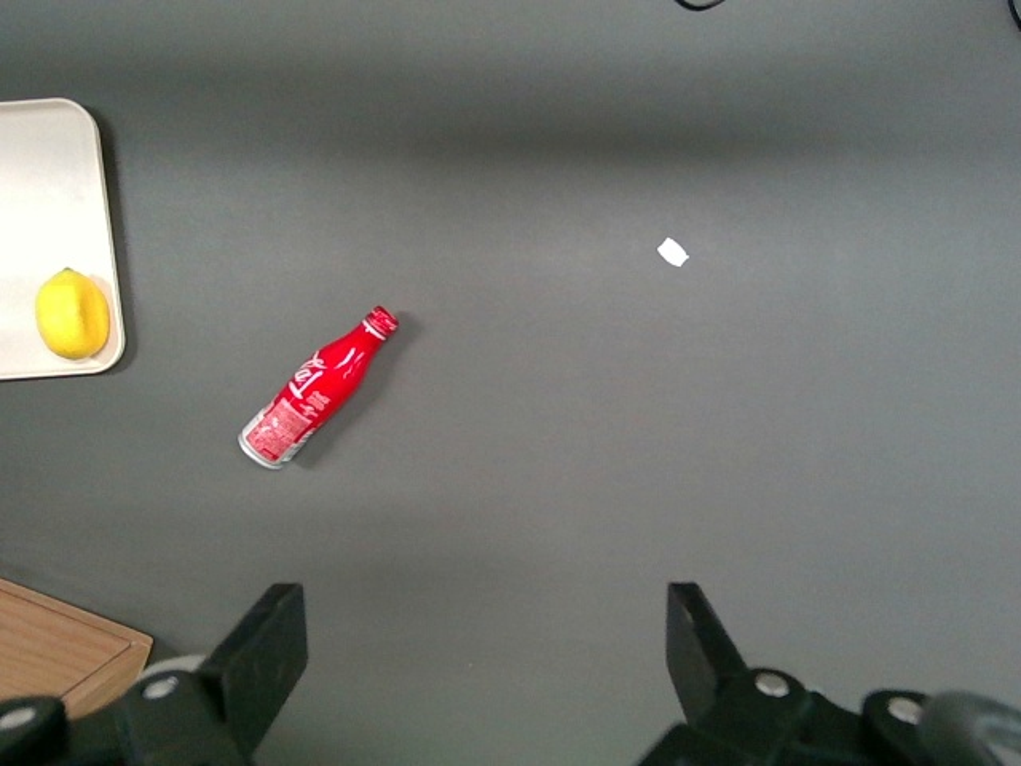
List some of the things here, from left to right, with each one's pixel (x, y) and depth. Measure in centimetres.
1. red bottle: [335, 371], 54.6 cm
2. small white paper piece: [672, 252], 58.0 cm

